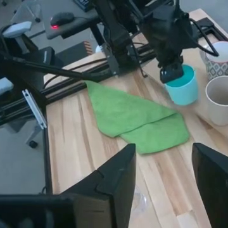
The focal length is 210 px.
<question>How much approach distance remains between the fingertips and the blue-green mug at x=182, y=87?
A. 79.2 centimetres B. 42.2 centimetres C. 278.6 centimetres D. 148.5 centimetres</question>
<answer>B</answer>
